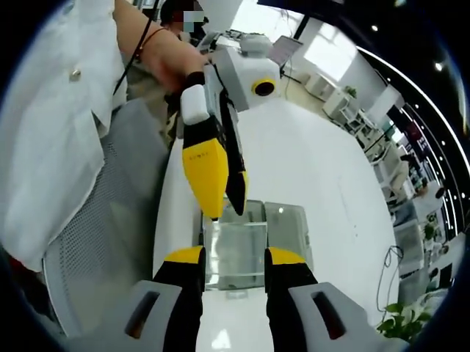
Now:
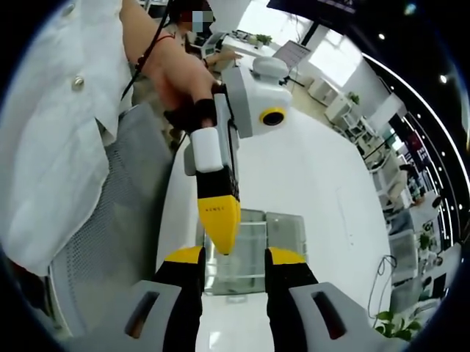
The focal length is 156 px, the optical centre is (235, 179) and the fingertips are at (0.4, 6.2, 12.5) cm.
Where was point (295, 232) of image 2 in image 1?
[296, 223]
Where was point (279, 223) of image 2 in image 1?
[279, 214]
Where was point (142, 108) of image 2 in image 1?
[137, 103]
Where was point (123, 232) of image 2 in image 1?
[119, 231]
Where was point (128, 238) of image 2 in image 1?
[125, 236]
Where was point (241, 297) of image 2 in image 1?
[241, 292]
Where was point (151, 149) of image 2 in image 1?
[148, 146]
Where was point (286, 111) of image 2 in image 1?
[275, 82]
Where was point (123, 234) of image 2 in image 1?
[120, 233]
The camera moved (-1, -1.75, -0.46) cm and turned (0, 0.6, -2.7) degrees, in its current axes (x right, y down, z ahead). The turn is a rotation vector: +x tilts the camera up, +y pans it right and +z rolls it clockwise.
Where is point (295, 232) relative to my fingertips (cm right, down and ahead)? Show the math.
Match in image 1: (296, 223)
Lens distortion: small
Corrected for the turn = (296, 223) rotated by (0, -0.6, 2.7) degrees = (292, 226)
Parallax in y = 226 - 232 = -6 px, too small to triangulate
Depth: about 32.5 cm
Right of the camera: about 13.8 cm
Down from the camera: about 12.3 cm
From the fingertips = (right, down, depth) - fingertips = (13.8, 12.3, 32.5) - (0.4, 6.2, 12.5) = (13.4, 6.1, 20.0) cm
Would closing now pinch that exact spot? no
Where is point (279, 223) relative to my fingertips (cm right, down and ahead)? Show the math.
Match in image 1: (279, 214)
Lens distortion: small
Corrected for the turn = (279, 214) rotated by (0, -0.6, 2.7) degrees = (276, 216)
Parallax in y = 216 - 223 = -7 px, too small to triangulate
Depth: about 32.0 cm
Right of the camera: about 9.5 cm
Down from the camera: about 9.6 cm
From the fingertips = (right, down, depth) - fingertips = (9.5, 9.6, 32.0) - (0.4, 6.2, 12.5) = (9.1, 3.4, 19.5) cm
Would closing now pinch that exact spot? no
